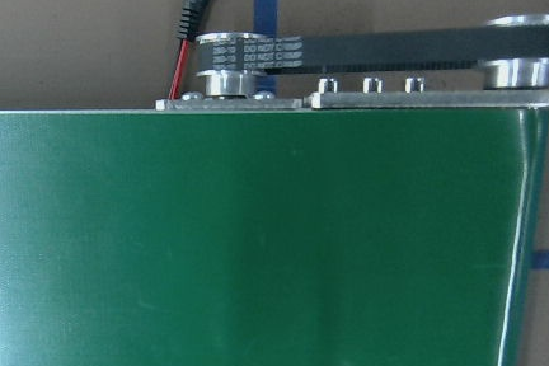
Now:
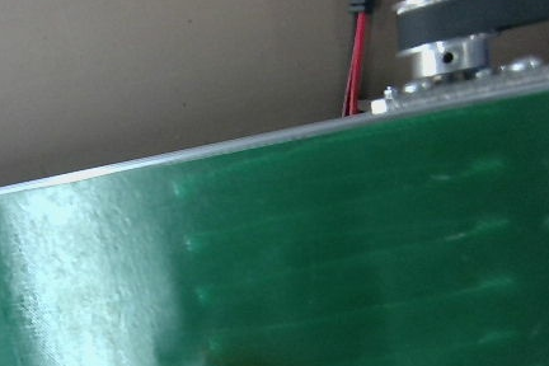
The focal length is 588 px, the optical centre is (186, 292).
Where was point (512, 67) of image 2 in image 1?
[255, 97]
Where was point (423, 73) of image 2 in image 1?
[212, 90]
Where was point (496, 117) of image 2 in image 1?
[237, 128]
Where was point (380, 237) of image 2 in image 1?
[152, 201]
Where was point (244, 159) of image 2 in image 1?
[60, 125]
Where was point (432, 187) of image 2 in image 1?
[191, 171]
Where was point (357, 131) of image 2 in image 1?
[143, 120]
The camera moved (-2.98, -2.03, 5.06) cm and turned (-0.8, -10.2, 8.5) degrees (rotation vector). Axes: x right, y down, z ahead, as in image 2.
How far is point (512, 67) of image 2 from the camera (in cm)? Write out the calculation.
Match in image 1: (255, 97)
Lens distortion: small
Without the rotation = (255, 97) rotated by (0.8, 10.2, -8.5) degrees = (333, 65)
Shift in x = 333 - 512 = -179 px
Pixels from centre = 333 - 186 = 147 px
Depth = (focal length * move right - pixels from centre * move ahead) / shift = (588 * (-2.98) - 147 * 5.06) / (-179) = (-1752.24 - 743.82) / (-179) = -2496.06 / (-179) = 13.9 cm
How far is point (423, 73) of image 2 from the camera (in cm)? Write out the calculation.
Match in image 1: (212, 90)
Lens distortion: small
Without the rotation = (212, 90) rotated by (0.8, 10.2, -8.5) degrees = (287, 67)
Shift in x = 287 - 423 = -136 px
Pixels from centre = 287 - 186 = 101 px
Depth = (focal length * move right - pixels from centre * move ahead) / shift = (588 * (-2.98) - 101 * 5.06) / (-136) = (-1752.24 - 511.06) / (-136) = -2263.3 / (-136) = 16.6 cm
